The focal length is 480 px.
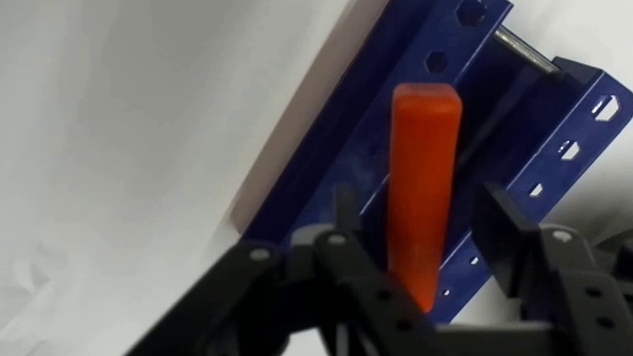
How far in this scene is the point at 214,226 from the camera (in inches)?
11.05

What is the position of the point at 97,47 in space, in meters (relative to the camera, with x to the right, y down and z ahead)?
(-0.112, -0.066, 0.258)

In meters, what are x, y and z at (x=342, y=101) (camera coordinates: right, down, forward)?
(0.014, -0.040, 0.251)

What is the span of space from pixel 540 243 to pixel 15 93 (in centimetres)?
26.9

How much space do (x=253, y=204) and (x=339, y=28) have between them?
0.107m

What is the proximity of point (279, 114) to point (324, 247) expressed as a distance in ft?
0.504

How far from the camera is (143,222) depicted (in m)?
0.284

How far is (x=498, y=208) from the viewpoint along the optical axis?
0.454ft

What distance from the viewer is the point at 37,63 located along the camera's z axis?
0.861 feet

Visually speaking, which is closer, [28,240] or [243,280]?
[243,280]

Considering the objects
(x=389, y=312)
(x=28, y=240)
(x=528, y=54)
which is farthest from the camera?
(x=28, y=240)

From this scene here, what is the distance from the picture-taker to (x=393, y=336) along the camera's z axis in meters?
0.078

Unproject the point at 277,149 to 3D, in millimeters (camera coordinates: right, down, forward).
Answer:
(-21, -15, 265)

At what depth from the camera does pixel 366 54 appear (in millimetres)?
245

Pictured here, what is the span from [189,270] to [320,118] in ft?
0.393

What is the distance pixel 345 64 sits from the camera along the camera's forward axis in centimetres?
24.9

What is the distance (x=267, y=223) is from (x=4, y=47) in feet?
0.529

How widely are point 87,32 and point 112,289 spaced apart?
147 mm

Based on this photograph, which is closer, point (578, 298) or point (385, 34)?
point (578, 298)

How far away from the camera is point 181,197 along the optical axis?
0.277 m

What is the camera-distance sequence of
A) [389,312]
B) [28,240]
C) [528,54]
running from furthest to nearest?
[28,240]
[528,54]
[389,312]

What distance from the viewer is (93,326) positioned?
0.305 metres
